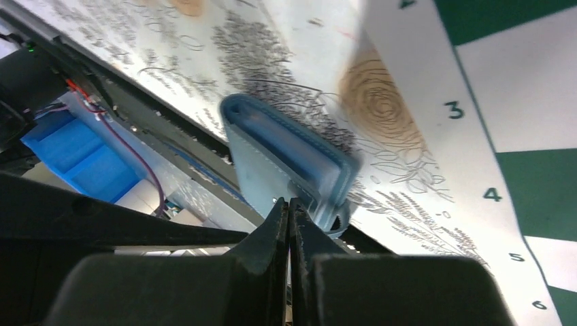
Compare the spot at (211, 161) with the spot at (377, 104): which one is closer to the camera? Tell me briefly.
I'd say the spot at (377, 104).

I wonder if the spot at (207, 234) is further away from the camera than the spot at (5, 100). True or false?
False

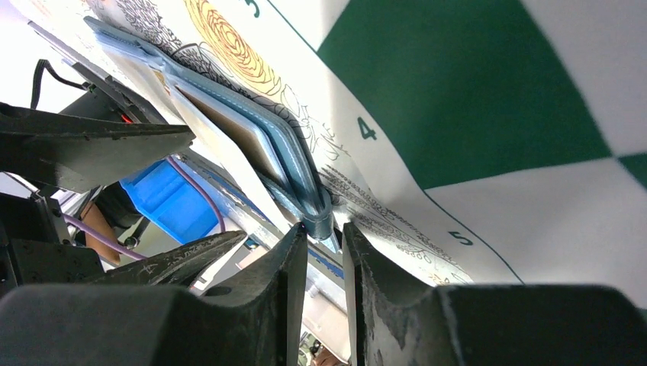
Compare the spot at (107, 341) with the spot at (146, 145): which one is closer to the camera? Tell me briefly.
I'd say the spot at (107, 341).

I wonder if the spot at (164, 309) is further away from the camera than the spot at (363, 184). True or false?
False

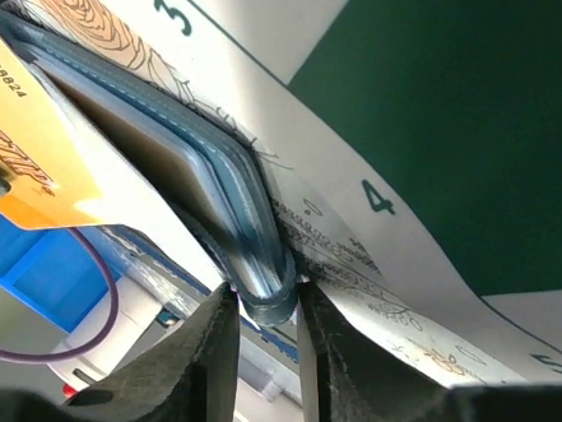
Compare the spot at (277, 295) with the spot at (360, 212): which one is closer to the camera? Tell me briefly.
I'd say the spot at (360, 212).

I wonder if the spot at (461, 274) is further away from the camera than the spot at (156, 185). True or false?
False

